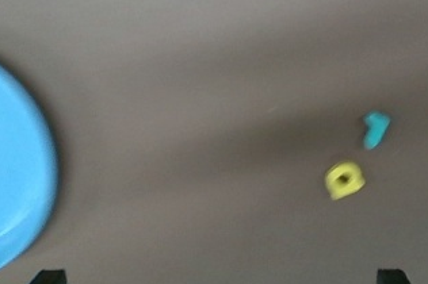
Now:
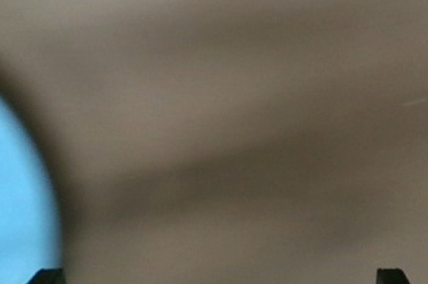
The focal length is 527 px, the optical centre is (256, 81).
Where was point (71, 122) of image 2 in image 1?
[66, 113]
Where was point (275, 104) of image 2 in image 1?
[188, 107]
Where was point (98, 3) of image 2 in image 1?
[85, 45]
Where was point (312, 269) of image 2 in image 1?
[212, 212]
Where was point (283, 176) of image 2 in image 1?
[194, 151]
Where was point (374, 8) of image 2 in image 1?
[247, 52]
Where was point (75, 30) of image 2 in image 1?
[71, 60]
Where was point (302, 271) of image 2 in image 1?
[206, 213]
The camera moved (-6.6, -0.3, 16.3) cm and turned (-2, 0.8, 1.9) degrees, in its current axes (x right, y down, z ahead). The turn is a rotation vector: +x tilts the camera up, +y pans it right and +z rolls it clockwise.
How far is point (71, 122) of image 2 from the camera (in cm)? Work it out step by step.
Same point in image 1: (66, 113)
Lens distortion: small
With the camera's turn undone = (66, 113) rotated by (2, -0.8, -1.9) degrees = (59, 101)
Disparity in y = 101 − 122 = -21 px
Pixels from centre = 101 − 81 = 20 px
Depth = (focal length × move down − pixels from centre × move ahead) / disparity = (527 × (-0.3) − 20 × 16.3) / (-21) = (-158.1 − 326) / (-21) = -484.1 / (-21) = 23.1 cm
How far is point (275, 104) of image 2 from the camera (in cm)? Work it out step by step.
Same point in image 1: (188, 107)
Lens distortion: small
With the camera's turn undone = (188, 107) rotated by (2, -0.8, -1.9) degrees = (181, 91)
Disparity in x = 181 − 275 = -94 px
Pixels from centre = 181 − 256 = -75 px
Depth = (focal length × move right − pixels from centre × move ahead) / disparity = (527 × (-6.6) − (-75) × 16.3) / (-94) = (-3478.2 − (-1222.5)) / (-94) = -2255.7 / (-94) = 24.0 cm
